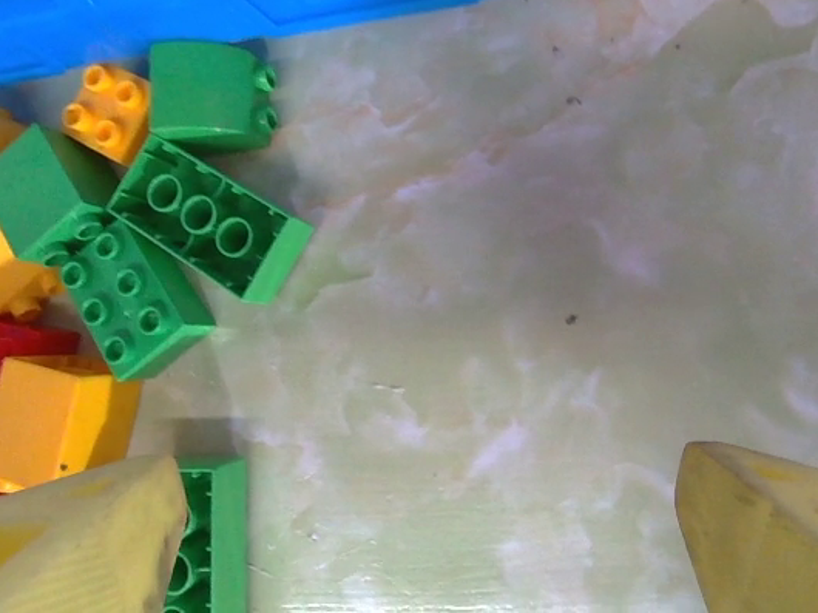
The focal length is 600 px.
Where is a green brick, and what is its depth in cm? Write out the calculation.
Location: (48, 187)
Endpoints: (7, 146), (87, 236)
Span in pixels = √((87 - 7)² + (236 - 146)²) = 120 px
Physical span ≈ 4.3 cm
Distance = focal length · physical span / span in pixels = 600 · 4.3 / 120 = 21.5 cm
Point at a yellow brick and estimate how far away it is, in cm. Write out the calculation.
Location: (107, 118)
Endpoints: (92, 148), (131, 74)
Span in pixels = √((131 - 92)² + (148 - 74)²) = 84 px
Physical span ≈ 3.0 cm
Distance = focal length · physical span / span in pixels = 600 · 3.0 / 84 = 21.4 cm
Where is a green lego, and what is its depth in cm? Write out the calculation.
Location: (192, 210)
Endpoints: (185, 261), (232, 182)
Span in pixels = √((232 - 185)² + (261 - 182)²) = 92 px
Physical span ≈ 3.1 cm
Distance = focal length · physical span / span in pixels = 600 · 3.1 / 92 = 20.2 cm
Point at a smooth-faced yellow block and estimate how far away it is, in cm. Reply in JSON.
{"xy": [62, 416], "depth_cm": 18.9}
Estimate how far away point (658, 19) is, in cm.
19.7
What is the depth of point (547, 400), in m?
0.19
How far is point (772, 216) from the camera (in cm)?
18.0
